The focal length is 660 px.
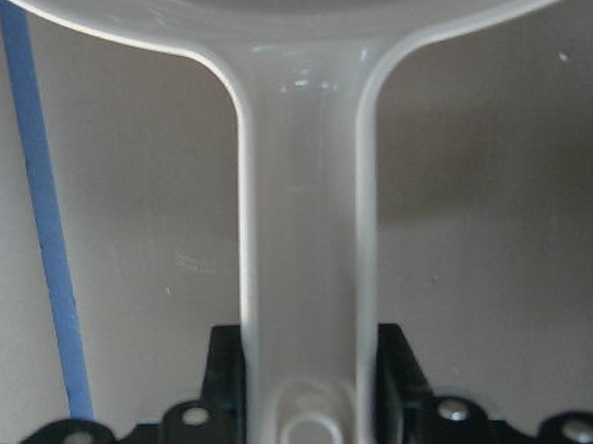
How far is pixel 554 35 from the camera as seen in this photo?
0.667 ft

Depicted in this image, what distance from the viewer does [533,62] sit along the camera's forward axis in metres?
0.206

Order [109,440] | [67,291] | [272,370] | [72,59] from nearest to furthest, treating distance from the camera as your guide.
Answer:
[109,440] → [272,370] → [72,59] → [67,291]

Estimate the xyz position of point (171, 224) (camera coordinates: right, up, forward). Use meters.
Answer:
(-0.044, -0.001, 0.230)

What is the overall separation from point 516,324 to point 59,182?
168 mm

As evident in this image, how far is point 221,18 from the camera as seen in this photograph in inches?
7.94

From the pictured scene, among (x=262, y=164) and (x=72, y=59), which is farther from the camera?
(x=72, y=59)

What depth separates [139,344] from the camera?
244 millimetres

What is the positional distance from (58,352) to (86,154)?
0.080 metres

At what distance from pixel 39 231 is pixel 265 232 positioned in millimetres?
120

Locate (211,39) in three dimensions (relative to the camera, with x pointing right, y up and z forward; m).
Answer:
(-0.020, 0.044, 0.155)

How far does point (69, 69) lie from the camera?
0.218 metres

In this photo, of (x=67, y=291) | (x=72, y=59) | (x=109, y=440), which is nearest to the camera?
(x=109, y=440)

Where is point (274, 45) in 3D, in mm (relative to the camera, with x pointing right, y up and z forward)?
(-5, 42, 154)

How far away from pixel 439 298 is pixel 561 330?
4.2cm

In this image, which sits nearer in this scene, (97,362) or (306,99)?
(306,99)

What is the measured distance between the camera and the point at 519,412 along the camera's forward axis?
238 millimetres

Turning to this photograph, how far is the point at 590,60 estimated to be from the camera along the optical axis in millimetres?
204

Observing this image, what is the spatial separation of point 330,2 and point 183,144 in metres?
0.067

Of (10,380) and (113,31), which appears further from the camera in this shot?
(10,380)

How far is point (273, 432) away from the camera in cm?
15.0

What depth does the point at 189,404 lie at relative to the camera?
0.112 m

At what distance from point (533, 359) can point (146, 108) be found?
0.523ft
